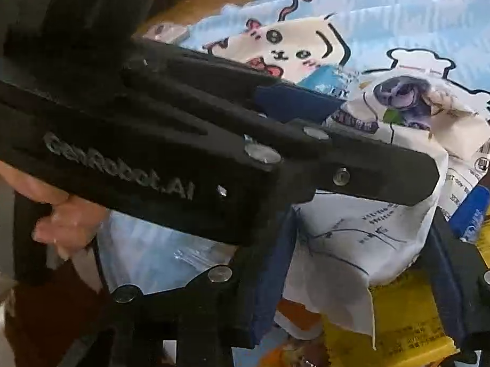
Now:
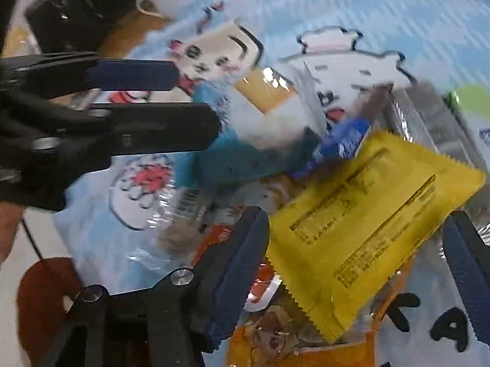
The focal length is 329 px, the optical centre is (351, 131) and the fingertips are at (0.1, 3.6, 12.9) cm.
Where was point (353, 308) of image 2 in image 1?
[413, 362]
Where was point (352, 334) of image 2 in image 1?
out of view
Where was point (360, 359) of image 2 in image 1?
out of view
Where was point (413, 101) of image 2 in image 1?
out of view
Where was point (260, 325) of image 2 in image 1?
[304, 354]
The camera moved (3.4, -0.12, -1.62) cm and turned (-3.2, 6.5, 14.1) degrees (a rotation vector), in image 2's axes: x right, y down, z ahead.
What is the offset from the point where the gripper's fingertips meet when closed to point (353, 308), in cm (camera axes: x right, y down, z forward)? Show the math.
Match in image 1: (413, 362)
Lens distortion: too large to triangulate
Depth by eye: about 11.9 cm
Right of the camera: about 0.1 cm
Down from the camera: about 7.1 cm
Offset = (right, down, depth) - fingertips = (0.1, 7.1, 11.9) - (0.1, 3.6, 12.9) = (0.0, 3.5, -1.0) cm
Between the fingers? no
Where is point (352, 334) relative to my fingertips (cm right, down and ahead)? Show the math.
Match in image 1: out of view, so can't triangulate
Depth by eye: about 12.9 cm
Right of the camera: about 0.0 cm
Down from the camera: about 9.2 cm
Offset = (right, down, depth) - fingertips = (0.0, 9.2, 12.9) - (0.1, 3.6, 12.9) = (-0.1, 5.6, 0.0) cm
Between the fingers? no
